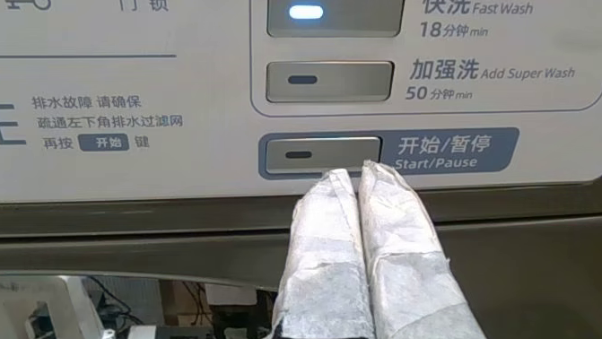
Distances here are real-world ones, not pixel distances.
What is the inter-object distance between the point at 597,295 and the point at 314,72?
141mm

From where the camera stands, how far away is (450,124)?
0.15 meters

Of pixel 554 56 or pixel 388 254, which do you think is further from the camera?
pixel 554 56

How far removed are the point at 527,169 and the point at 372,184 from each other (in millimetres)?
68

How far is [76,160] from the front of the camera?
144 mm

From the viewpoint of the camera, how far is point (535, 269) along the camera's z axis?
7.61 inches

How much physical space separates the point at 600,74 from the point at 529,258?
67 mm

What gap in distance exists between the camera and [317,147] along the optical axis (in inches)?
5.89

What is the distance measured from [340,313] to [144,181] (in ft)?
0.26

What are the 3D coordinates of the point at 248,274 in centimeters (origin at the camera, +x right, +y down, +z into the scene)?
(-1.5, 3.1, 17.2)

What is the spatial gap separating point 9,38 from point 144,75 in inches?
1.11

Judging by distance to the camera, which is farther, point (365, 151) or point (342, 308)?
point (365, 151)

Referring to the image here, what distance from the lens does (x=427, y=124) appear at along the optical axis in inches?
5.92

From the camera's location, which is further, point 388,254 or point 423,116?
point 423,116

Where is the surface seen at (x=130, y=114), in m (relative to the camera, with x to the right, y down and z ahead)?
(-0.039, -0.013, 0.139)

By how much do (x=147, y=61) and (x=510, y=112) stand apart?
91mm

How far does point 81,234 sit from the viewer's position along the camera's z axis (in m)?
0.16

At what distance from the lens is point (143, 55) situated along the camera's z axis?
5.17 inches

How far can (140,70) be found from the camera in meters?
0.13

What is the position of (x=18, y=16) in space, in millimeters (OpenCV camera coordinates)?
(-58, -31, 124)

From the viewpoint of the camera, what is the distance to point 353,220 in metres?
0.11
